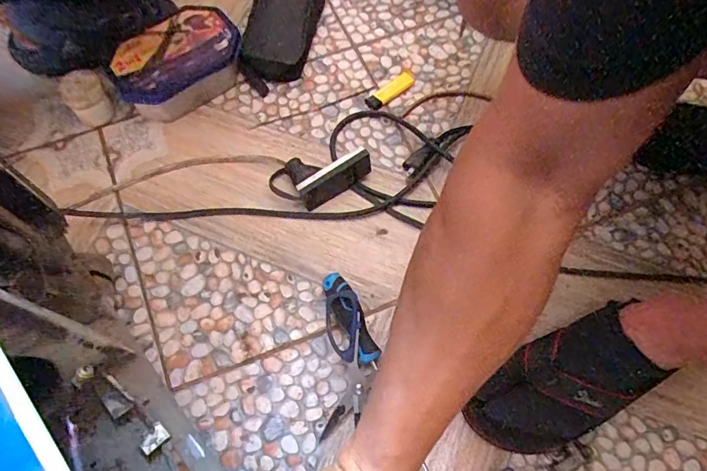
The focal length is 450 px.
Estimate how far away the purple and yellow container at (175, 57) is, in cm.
63.6
